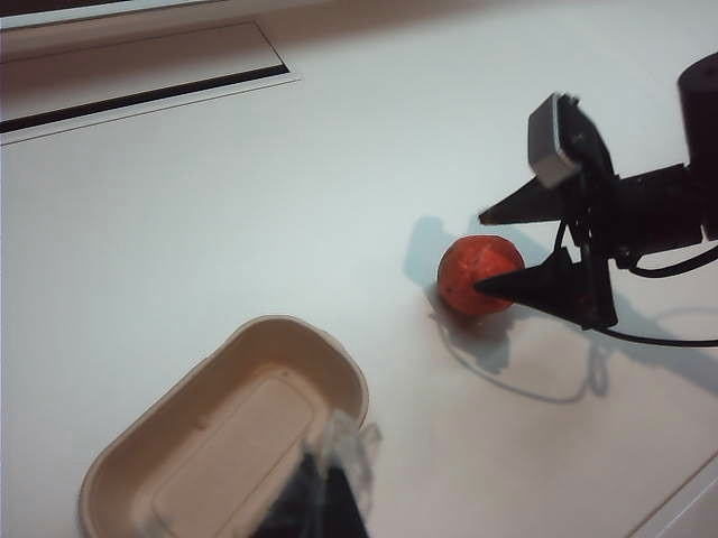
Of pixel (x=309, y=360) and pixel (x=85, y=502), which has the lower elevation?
pixel (x=309, y=360)
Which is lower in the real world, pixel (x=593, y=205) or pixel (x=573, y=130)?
pixel (x=593, y=205)
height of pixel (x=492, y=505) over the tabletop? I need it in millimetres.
0 millimetres
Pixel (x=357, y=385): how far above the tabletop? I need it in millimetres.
44 millimetres
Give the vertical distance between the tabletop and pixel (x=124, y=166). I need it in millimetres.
0 millimetres
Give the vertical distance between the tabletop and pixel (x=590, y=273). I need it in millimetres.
145 millimetres
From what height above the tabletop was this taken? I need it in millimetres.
400 millimetres
